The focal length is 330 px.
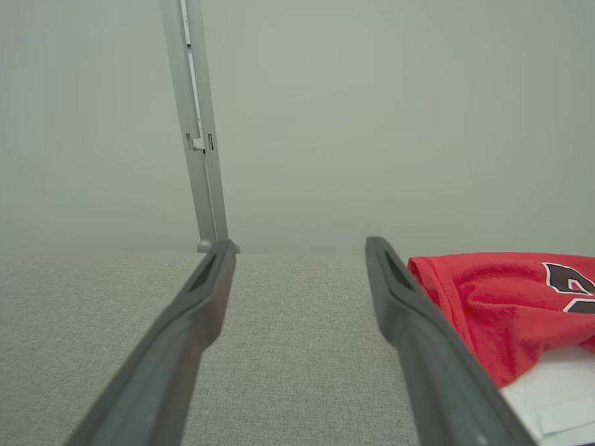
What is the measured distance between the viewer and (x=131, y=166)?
0.77 m

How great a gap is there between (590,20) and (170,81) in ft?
2.64

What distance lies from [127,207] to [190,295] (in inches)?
32.69

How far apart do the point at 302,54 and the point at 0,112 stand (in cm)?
73.5

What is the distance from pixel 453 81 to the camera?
63.4 centimetres

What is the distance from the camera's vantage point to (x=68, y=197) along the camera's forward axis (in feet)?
2.67

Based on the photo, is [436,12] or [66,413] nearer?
[66,413]

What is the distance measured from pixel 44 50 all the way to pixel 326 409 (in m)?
0.89

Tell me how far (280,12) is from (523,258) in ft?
1.91

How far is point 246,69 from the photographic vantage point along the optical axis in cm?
66.0

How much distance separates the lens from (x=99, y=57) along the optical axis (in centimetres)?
67.7

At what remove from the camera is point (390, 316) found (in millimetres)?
86

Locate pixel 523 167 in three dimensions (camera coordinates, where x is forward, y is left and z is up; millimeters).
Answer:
(683, -469, 114)

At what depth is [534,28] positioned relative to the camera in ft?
1.92

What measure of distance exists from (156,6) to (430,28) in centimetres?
52.9

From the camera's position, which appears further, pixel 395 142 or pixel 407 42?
pixel 395 142

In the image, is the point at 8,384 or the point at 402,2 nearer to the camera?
the point at 8,384

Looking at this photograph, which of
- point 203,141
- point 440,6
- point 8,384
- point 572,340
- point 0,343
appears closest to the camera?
point 572,340

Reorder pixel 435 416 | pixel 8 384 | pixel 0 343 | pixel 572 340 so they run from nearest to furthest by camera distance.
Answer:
pixel 435 416, pixel 572 340, pixel 8 384, pixel 0 343

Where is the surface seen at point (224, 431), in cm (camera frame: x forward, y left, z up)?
(23.6, 5.3, -15.3)

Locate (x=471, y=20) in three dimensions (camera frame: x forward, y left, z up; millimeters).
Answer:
(591, -318, 369)

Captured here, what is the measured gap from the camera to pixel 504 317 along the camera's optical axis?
264 millimetres

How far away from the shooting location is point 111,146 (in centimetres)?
75.2
